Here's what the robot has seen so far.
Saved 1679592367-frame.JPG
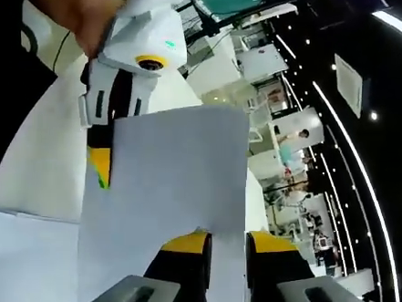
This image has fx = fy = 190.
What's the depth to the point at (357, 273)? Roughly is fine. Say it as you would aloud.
Three hundred one centimetres.
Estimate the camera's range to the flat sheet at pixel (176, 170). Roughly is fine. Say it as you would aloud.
Fourteen centimetres.
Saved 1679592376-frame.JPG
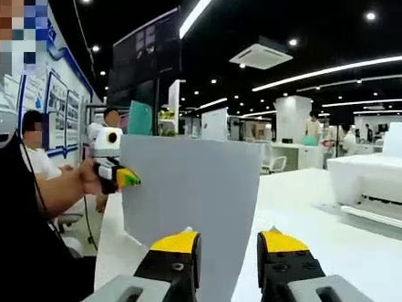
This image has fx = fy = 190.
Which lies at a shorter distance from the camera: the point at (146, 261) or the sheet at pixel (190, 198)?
The point at (146, 261).
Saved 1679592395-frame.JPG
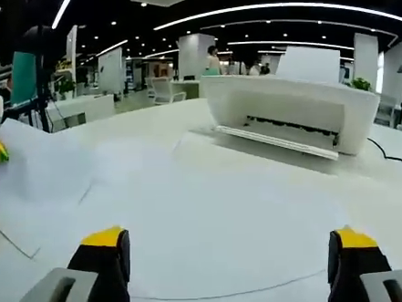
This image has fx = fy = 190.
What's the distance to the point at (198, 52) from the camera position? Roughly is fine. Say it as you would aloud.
Four hundred eighty-five centimetres.
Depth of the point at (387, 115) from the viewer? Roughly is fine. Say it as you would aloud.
One hundred seventy-nine centimetres.
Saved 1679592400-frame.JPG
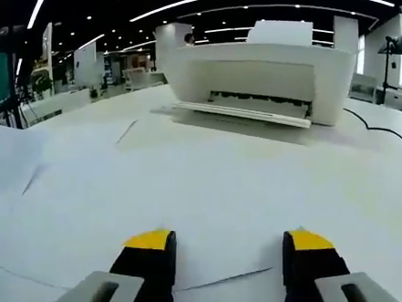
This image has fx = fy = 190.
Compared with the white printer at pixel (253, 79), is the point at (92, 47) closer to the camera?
No.
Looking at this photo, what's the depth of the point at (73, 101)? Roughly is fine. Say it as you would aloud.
One hundred seventy-one centimetres.
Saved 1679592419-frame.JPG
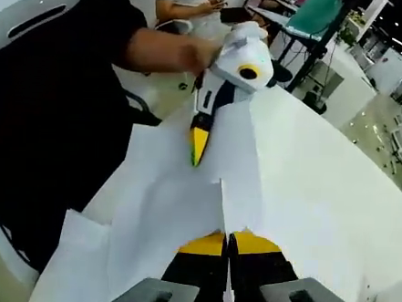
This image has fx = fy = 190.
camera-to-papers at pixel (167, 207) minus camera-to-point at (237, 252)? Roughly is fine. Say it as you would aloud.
Seventeen centimetres.
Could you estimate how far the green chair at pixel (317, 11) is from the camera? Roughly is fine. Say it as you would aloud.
Fifty centimetres.
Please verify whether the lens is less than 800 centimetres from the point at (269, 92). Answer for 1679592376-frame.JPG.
Yes.
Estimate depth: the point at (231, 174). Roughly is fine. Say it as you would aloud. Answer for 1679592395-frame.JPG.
Twenty-nine centimetres.
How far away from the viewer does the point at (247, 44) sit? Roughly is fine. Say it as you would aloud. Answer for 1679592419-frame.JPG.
Twenty-two centimetres.
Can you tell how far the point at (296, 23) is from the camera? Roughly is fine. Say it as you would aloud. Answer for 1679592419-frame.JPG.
Fifty-seven centimetres.
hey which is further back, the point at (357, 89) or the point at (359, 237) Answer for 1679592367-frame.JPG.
The point at (359, 237).
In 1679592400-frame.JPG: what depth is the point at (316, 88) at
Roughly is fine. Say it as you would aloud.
Twenty-eight centimetres.
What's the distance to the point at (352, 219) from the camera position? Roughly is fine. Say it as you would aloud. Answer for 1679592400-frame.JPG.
Eleven centimetres.
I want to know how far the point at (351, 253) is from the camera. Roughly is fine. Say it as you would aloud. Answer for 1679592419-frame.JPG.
Twenty-nine centimetres.
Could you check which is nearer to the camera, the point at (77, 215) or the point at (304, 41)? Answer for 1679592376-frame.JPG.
The point at (77, 215).
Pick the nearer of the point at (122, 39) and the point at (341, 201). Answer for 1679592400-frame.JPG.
The point at (341, 201).
